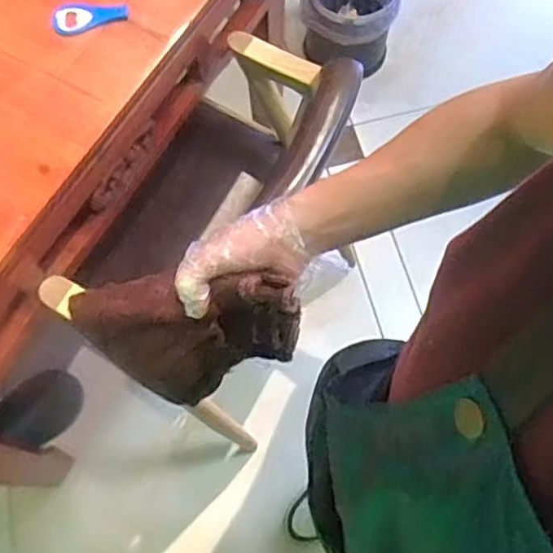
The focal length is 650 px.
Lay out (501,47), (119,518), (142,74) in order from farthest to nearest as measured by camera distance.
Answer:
(501,47)
(119,518)
(142,74)

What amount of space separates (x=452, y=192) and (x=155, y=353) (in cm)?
27.2

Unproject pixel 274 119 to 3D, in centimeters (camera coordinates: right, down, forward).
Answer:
(-0.3, -26.3, 105.2)

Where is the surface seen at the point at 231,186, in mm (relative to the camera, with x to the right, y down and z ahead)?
(-74, -151, 1067)

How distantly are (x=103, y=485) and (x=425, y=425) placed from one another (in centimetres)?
113.9

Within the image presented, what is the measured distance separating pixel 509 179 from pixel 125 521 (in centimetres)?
110.1

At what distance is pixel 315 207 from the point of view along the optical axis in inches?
19.61

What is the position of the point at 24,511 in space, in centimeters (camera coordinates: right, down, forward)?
(-45.8, 41.5, 129.8)

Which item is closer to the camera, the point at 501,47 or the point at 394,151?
the point at 394,151

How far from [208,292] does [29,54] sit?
1.447 ft

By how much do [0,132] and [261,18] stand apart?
471mm

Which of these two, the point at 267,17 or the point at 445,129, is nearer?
the point at 445,129

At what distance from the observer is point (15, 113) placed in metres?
0.735

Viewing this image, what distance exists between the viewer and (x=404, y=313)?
55.49 inches

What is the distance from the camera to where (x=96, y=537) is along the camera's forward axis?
4.315ft

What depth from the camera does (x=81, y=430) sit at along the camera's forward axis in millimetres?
1306

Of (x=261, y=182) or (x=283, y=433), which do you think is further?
(x=283, y=433)

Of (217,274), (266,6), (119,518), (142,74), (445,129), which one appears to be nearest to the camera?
(445,129)

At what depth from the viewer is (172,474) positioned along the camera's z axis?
1.354 meters

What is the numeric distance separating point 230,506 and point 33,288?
0.664 meters

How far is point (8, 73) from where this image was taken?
2.466ft

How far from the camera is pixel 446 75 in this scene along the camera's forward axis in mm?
1578

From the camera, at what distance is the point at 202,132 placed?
1082 millimetres
